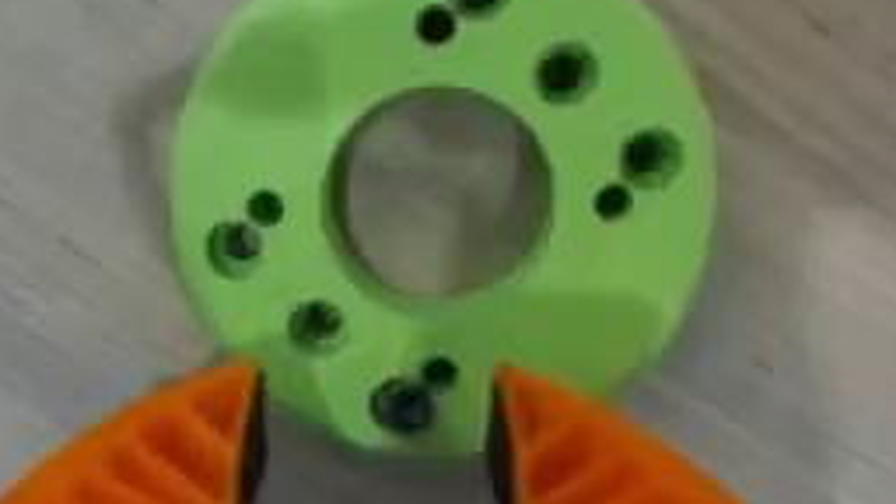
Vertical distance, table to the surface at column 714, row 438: 0.000 m
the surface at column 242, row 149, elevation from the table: 0.019 m
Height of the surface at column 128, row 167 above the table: 0.000 m
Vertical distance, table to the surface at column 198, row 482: 0.099 m
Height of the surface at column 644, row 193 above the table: 0.016 m
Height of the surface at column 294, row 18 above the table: 0.018 m
